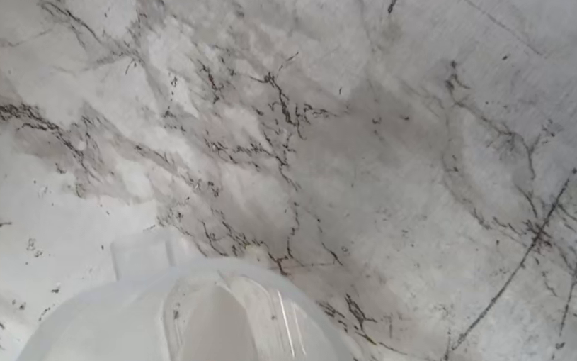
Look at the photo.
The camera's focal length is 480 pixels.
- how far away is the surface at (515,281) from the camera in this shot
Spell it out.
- Twenty-four centimetres.
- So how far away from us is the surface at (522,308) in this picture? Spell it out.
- Twenty-four centimetres.
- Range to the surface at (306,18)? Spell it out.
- Twenty-five centimetres.
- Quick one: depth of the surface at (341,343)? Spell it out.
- Twenty-three centimetres.
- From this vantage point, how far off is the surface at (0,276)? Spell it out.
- Twenty-three centimetres.
